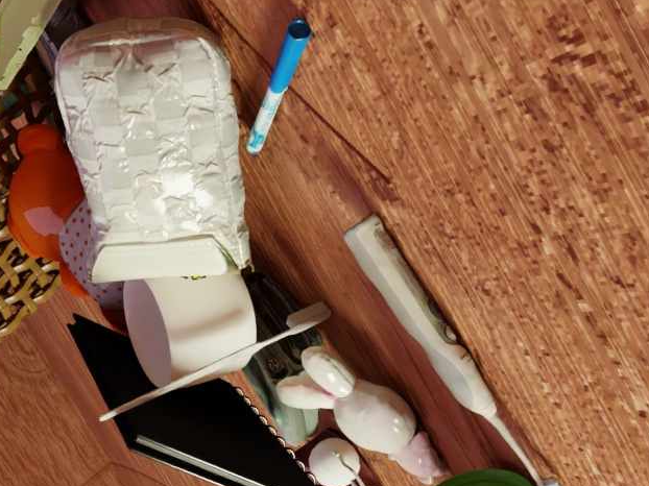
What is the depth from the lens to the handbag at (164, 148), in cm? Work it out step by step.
Edge pixels: (132, 18), (172, 278)
Real span parallel to the image plane ≈ 17.0 cm
Span in pixels = √((172 − 132)² + (278 − 18)²) = 263 px
Focal length ≈ 960 px
Distance = focal length × real span / span in pixels = 960 × 17.0 / 263 = 62.1 cm
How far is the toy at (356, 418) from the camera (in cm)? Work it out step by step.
Edge pixels: (287, 377), (447, 474)
Real span parallel to the image plane ≈ 12.7 cm
Span in pixels = √((447 − 287)² + (474 − 377)²) = 187 px
Distance = focal length × real span / span in pixels = 960 × 12.7 / 187 = 65.2 cm
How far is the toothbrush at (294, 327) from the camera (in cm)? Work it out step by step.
Edge pixels: (109, 420), (328, 307)
Real span parallel to the image plane ≈ 16.4 cm
Span in pixels = √((328 − 109)² + (420 − 307)²) = 246 px
Distance = focal length × real span / span in pixels = 960 × 16.4 / 246 = 64.0 cm
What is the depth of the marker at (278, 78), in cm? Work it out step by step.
Edge pixels: (304, 20), (246, 151)
Real span parallel to the image plane ≈ 8.2 cm
Span in pixels = √((304 − 246)² + (151 − 20)²) = 143 px
Distance = focal length × real span / span in pixels = 960 × 8.2 / 143 = 55.0 cm
